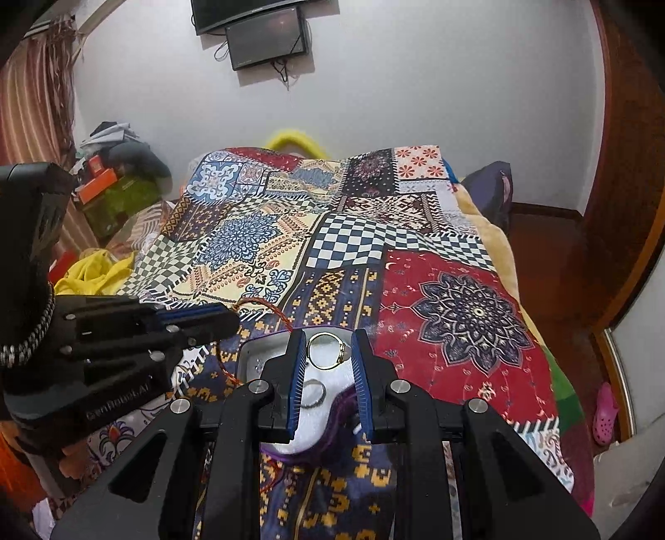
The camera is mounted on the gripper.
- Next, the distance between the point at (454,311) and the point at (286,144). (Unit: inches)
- 52.2 inches
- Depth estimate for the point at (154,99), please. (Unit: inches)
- 42.1 inches
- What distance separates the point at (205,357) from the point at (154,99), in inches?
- 68.8 inches
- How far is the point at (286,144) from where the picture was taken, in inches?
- 49.4 inches
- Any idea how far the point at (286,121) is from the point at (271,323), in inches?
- 51.1 inches
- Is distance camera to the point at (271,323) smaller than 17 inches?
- yes
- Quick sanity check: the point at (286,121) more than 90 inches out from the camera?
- no
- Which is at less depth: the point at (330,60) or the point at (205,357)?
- the point at (205,357)
